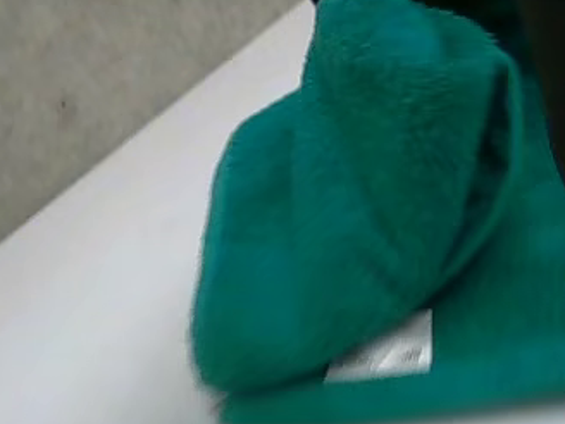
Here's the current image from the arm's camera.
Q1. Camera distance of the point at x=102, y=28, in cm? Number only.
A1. 74.1

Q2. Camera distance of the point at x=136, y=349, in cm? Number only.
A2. 39.3

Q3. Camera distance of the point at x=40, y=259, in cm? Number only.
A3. 58.5

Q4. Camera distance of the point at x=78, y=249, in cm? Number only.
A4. 56.1

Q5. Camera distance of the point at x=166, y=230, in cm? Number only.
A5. 50.9

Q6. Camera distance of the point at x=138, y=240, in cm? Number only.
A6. 51.6

